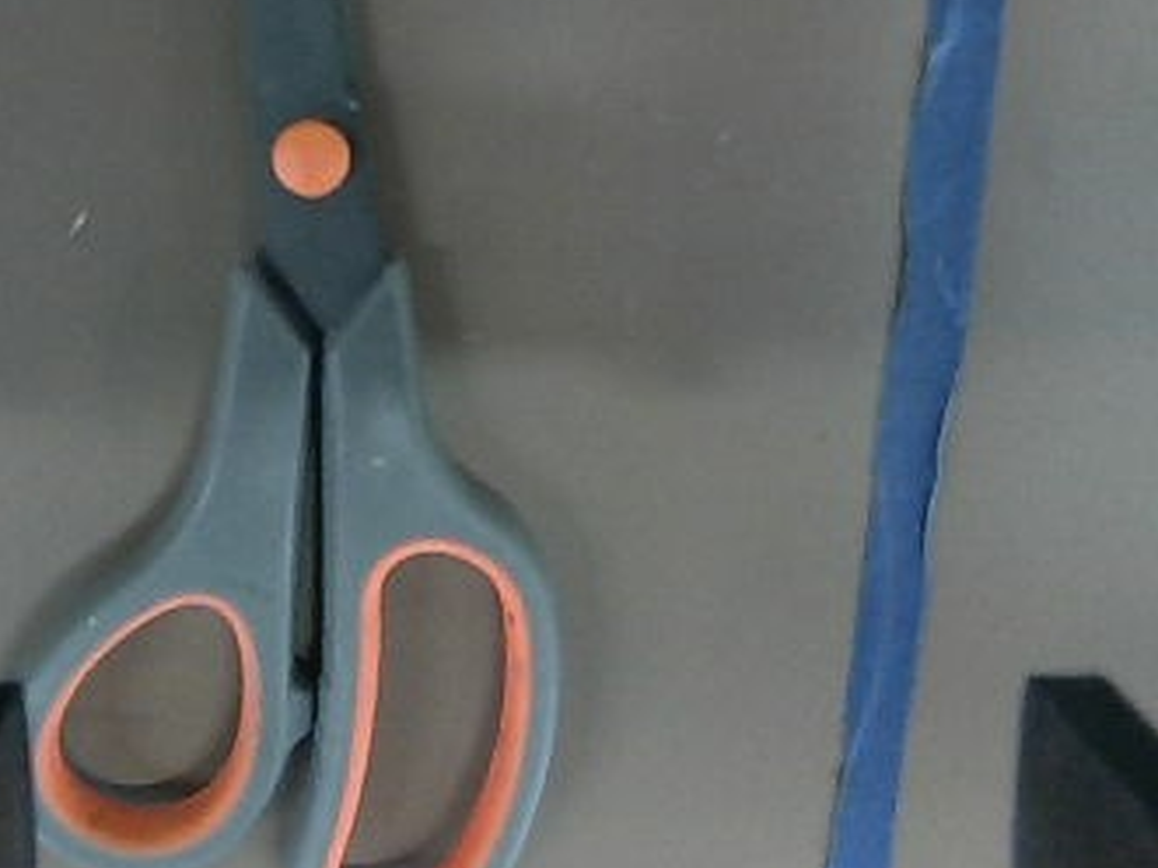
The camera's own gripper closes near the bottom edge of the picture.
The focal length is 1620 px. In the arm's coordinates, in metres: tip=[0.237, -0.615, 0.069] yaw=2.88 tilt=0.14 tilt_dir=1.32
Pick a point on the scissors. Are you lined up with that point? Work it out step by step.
Scissors: pixel (327, 488)
Where the gripper would land: (478, 568)
Gap right in the picture ≈ -0.020 m
Gap up in the picture ≈ 0.012 m
Picture right, in the arm's axes = (cos(yaw), sin(yaw)) = (cos(2.88), sin(2.88)) = (-0.966, 0.259)
Picture up, in the arm's axes = (-sin(yaw), cos(yaw)) = (-0.259, -0.966)
Move = gap right * picture right + gap up * picture up = -0.020 * (-0.966, 0.259) + 0.012 * (-0.259, -0.966) = (0.016, -0.017) m
Target = tip + move = (0.237, -0.615) + (0.016, -0.017) = (0.253, -0.632) m
Distance to move = sqrt(0.016^2 + (-0.017)^2) = 0.023 m
Lined up (within 0.02 m)? 0.023 >= 0.02, so no
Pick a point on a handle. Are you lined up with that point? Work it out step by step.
Handle: pixel (225, 558)
Where the gripper would land: (478, 568)
Gap right in the picture ≈ -0.034 m
Gap up in the picture ≈ 0.002 m
Picture right, in the arm's axes = (cos(yaw), sin(yaw)) = (cos(2.88), sin(2.88)) = (-0.966, 0.259)
Picture up, in the arm's axes = (-sin(yaw), cos(yaw)) = (-0.259, -0.966)
Move = gap right * picture right + gap up * picture up = -0.034 * (-0.966, 0.259) + 0.002 * (-0.259, -0.966) = (0.032, -0.011) m
Target = tip + move = (0.237, -0.615) + (0.032, -0.011) = (0.269, -0.626) m
Distance to move = sqrt(0.032^2 + (-0.011)^2) = 0.034 m
Lined up (within 0.02 m)? 0.034 >= 0.02, so no
